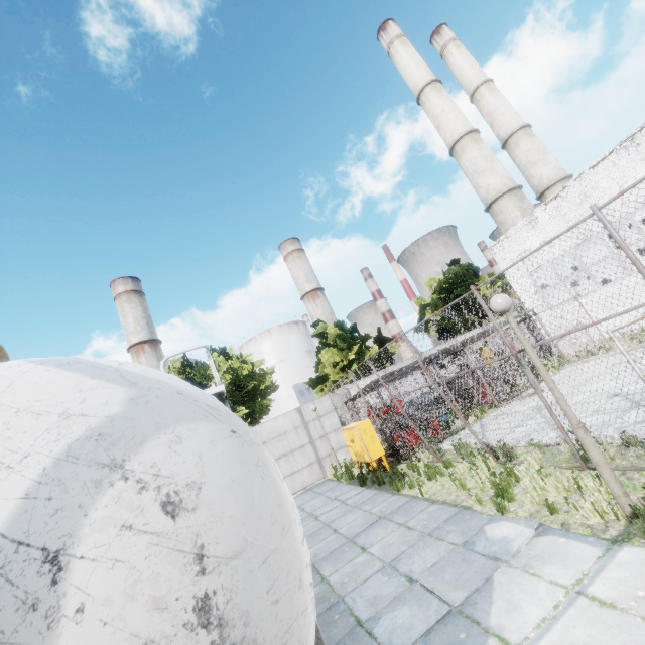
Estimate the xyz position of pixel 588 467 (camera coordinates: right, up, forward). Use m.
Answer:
(4.94, -2.69, 6.00)

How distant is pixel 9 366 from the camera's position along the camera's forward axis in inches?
75.1

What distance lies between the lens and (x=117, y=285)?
204 feet

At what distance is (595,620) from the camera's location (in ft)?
10.7

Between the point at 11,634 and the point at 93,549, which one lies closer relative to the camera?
the point at 11,634

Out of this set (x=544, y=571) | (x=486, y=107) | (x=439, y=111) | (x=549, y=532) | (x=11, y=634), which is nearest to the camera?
(x=11, y=634)

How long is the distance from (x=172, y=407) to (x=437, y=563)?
17.9 ft

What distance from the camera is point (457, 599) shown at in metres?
4.36

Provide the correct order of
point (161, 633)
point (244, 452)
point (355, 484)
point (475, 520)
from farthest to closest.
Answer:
point (355, 484) > point (475, 520) > point (244, 452) > point (161, 633)

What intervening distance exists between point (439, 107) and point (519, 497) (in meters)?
31.4

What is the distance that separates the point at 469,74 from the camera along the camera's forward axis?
104ft

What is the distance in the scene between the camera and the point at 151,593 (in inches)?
49.9

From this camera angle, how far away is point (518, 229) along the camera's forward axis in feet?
61.5

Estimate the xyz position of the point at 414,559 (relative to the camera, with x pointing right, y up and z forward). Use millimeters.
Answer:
(1635, -4209, 5719)

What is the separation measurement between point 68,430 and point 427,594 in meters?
5.39

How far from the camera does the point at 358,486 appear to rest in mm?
12023

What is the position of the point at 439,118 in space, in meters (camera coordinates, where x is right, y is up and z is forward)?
(10.15, 17.65, 27.89)

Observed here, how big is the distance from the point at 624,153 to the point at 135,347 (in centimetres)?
6634

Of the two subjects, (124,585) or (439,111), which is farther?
(439,111)

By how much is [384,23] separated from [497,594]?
4140 centimetres

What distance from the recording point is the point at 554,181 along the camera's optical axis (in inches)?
1093

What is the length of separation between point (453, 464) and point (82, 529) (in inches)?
356
